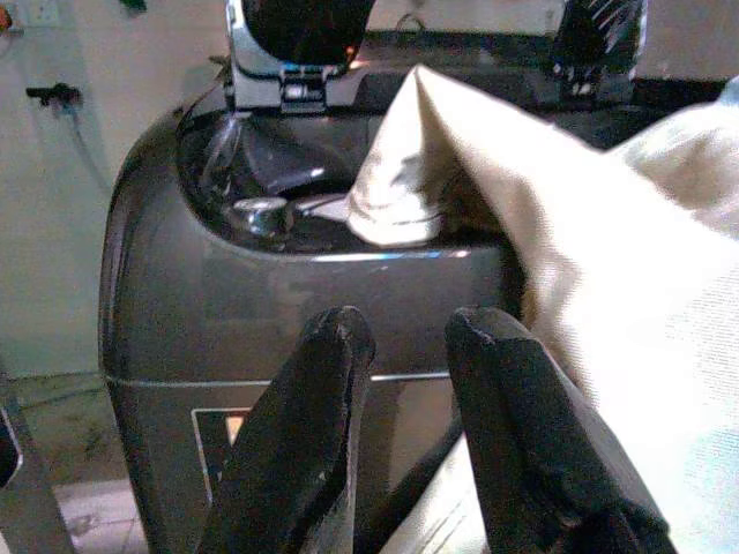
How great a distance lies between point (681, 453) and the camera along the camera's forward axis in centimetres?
11.3

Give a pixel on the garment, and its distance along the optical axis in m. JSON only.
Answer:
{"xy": [599, 266], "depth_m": 0.120}

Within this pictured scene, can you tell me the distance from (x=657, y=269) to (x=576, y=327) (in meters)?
0.03

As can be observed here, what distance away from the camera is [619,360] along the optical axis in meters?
0.12

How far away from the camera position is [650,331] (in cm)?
11.5

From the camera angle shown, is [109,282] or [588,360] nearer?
[588,360]

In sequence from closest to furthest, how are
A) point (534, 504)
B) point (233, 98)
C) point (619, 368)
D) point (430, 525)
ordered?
point (534, 504) < point (619, 368) < point (430, 525) < point (233, 98)

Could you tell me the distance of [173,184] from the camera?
0.19m

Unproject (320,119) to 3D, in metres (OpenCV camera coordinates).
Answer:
(-0.047, -0.139, 0.418)

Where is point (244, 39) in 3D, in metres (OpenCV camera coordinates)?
(-0.102, -0.187, 0.369)

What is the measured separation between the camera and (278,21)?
35.9cm

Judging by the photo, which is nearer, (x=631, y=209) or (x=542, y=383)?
(x=542, y=383)

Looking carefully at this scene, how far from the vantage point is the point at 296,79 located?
39.6 centimetres

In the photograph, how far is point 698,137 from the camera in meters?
0.15

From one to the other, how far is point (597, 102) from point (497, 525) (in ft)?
1.60

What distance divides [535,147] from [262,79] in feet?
1.00

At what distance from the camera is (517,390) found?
0.07 metres
